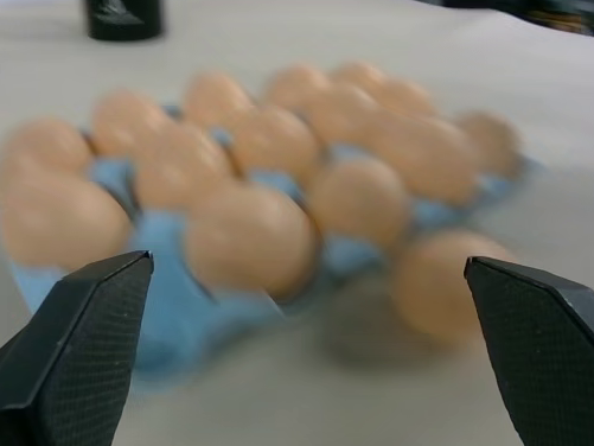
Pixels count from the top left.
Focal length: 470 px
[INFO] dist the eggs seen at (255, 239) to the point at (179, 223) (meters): 0.032
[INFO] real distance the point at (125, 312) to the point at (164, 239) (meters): 0.075
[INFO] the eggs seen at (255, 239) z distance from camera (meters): 0.149
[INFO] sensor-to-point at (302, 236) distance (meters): 0.161
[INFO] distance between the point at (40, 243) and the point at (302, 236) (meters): 0.087
